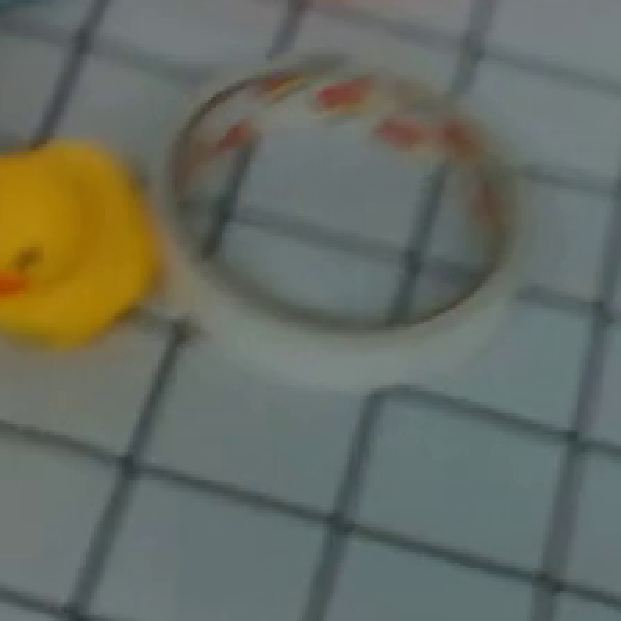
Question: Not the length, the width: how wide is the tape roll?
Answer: about 9.0 centimeters

